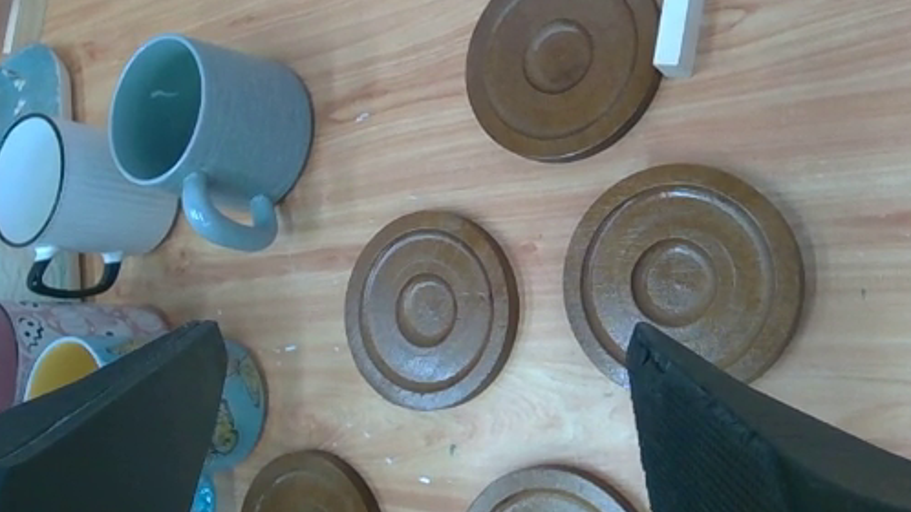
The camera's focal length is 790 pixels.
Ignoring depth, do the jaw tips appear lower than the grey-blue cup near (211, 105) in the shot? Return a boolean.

True

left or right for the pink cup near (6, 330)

left

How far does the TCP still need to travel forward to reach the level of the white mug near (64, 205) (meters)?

0.250

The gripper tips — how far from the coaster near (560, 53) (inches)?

11.5

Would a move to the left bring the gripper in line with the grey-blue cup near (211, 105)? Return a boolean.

True

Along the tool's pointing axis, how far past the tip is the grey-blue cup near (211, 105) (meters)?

0.261

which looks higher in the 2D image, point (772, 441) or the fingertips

The fingertips

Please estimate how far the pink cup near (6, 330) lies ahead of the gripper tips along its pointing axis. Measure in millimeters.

179

